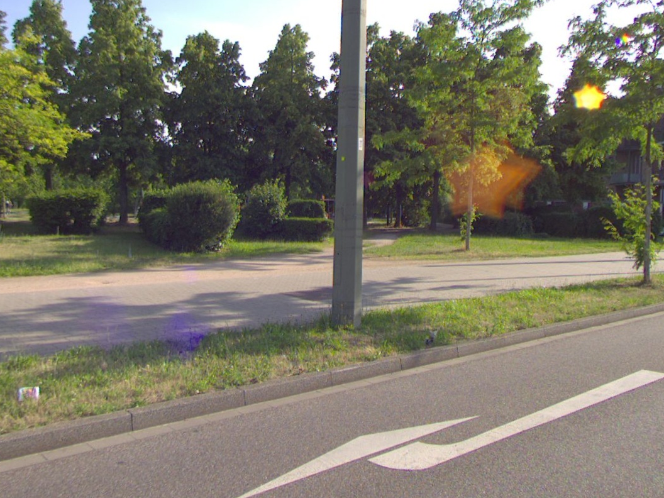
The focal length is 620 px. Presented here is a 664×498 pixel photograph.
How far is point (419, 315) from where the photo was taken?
887 centimetres

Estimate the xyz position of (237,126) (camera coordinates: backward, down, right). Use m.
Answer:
(-34.78, -6.72, -5.37)

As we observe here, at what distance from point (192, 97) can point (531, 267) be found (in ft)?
76.1

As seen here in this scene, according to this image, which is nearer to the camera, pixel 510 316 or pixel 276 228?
pixel 510 316

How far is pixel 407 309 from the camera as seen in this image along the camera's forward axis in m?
9.02

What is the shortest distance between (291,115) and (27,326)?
93.7ft

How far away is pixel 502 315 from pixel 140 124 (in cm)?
2962

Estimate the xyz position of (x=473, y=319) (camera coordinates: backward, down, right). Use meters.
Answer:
(-8.78, 0.91, 1.90)

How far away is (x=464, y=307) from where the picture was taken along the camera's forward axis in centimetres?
959

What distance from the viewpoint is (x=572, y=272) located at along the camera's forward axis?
51.5ft

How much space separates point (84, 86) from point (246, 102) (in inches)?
347

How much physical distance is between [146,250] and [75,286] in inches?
319

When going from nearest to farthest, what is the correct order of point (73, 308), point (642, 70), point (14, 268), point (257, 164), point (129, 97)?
1. point (73, 308)
2. point (14, 268)
3. point (642, 70)
4. point (129, 97)
5. point (257, 164)

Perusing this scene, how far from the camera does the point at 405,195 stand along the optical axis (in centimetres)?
4903

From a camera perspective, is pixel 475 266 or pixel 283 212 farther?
pixel 283 212

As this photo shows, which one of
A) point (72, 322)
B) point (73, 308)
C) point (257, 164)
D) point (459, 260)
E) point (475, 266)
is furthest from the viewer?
point (257, 164)

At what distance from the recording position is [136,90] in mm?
34628

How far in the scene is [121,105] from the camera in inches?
1271

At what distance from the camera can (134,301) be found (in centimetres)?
893

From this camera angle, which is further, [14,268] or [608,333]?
[14,268]

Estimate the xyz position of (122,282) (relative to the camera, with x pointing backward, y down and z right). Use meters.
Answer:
(-11.00, 0.58, -3.79)

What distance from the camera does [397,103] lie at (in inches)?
1489

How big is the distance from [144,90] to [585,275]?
2683 centimetres
